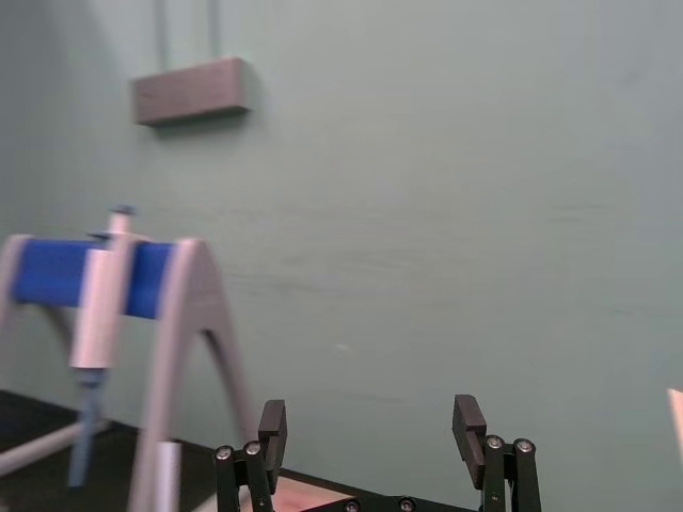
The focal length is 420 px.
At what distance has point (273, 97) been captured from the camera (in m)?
0.747

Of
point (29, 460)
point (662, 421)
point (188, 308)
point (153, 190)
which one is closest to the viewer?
point (188, 308)

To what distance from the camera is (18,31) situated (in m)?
1.006

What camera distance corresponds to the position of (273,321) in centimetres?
80.2

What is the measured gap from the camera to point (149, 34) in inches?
33.22

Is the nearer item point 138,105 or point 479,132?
point 479,132

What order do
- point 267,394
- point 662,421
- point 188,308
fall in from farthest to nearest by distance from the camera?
1. point 267,394
2. point 662,421
3. point 188,308

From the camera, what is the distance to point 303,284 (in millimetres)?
767

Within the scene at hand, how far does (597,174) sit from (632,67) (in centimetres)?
13.8

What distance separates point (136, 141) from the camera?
0.892 meters

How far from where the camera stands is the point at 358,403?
2.465ft

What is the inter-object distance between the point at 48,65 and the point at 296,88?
26.79 inches

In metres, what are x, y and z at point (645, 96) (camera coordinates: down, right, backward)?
(-0.214, 0.384, -0.534)

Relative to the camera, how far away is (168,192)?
0.873 meters

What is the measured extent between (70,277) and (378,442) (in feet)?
1.815

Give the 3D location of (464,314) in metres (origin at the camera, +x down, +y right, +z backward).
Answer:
(0.080, 0.186, -0.658)

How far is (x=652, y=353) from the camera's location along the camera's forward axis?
561 mm

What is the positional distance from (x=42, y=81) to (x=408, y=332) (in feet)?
3.399

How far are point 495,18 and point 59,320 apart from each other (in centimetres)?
71.7

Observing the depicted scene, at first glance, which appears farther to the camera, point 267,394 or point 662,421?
point 267,394

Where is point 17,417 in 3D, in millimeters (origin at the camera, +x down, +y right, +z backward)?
(231, -488, -620)

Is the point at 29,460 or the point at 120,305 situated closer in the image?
the point at 120,305

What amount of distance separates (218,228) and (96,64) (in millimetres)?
480
